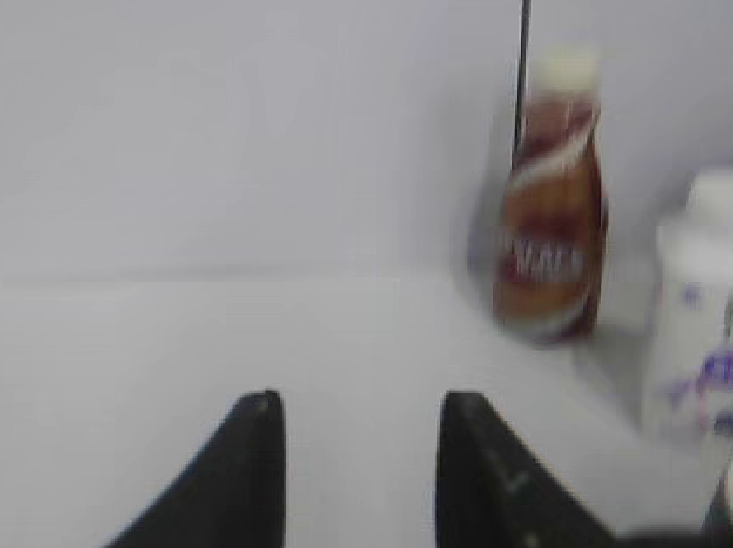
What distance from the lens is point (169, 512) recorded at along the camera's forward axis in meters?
0.09

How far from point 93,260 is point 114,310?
0.04 metres

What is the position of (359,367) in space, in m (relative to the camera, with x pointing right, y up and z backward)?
(-0.004, -0.049, -0.452)

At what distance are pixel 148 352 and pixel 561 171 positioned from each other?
0.24m

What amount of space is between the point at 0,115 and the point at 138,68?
0.09 metres

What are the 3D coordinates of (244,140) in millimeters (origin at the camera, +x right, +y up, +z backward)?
(-71, 78, -495)

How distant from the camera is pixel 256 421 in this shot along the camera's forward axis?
10.6cm

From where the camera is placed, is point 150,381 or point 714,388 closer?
point 714,388

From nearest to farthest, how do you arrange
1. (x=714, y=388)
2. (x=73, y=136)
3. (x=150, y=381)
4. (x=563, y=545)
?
(x=563, y=545)
(x=714, y=388)
(x=150, y=381)
(x=73, y=136)

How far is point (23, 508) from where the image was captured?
365 mm

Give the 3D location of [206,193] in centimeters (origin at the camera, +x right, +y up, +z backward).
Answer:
(-9.6, 4.8, -51.0)

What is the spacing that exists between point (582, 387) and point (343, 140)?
191 mm

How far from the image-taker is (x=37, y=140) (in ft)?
1.60

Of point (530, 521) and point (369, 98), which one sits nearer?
point (530, 521)

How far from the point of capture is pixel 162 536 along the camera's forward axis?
0.08 meters

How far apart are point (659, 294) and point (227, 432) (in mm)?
308

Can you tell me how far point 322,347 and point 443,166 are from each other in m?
0.13

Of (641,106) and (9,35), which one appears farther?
(641,106)

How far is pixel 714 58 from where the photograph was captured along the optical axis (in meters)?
0.50

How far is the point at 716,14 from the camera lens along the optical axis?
485mm

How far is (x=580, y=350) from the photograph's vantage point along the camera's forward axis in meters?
0.47

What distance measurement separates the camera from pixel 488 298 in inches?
20.18

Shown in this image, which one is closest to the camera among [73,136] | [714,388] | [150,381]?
[714,388]
